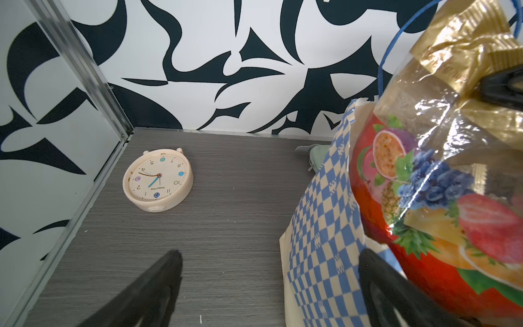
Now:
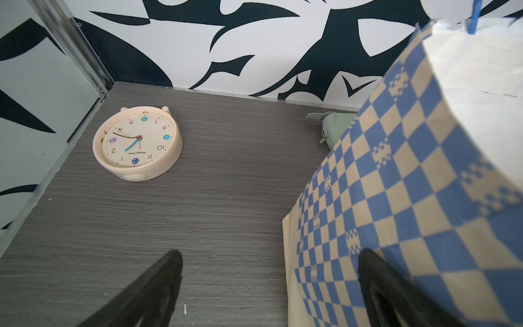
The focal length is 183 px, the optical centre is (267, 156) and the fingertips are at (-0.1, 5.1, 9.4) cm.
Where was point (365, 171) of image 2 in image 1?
[325, 197]
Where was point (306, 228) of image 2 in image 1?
[297, 245]
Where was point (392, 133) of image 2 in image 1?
[337, 176]
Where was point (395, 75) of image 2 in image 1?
[340, 144]
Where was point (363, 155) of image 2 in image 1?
[325, 187]
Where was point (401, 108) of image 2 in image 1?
[341, 163]
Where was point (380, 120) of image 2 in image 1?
[333, 167]
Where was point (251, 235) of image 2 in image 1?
[253, 253]
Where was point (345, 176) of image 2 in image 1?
[316, 200]
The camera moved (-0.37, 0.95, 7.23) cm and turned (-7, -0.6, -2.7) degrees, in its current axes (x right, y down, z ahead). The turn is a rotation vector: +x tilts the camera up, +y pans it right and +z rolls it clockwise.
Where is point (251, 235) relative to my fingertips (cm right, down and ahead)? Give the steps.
In image 1: (253, 253)
Lens distortion: small, but non-square pixels can throw off triangulation
Depth ≈ 28.4 cm
Right of the camera ≈ -2.6 cm
Down from the camera ≈ 11.6 cm
From the fingertips = (right, down, depth) - fingertips = (-2.6, 11.6, 28.4) - (-0.1, 5.1, 9.4) = (-2.5, 6.5, 19.0) cm
If I closed now, would that point be between the fingertips? no
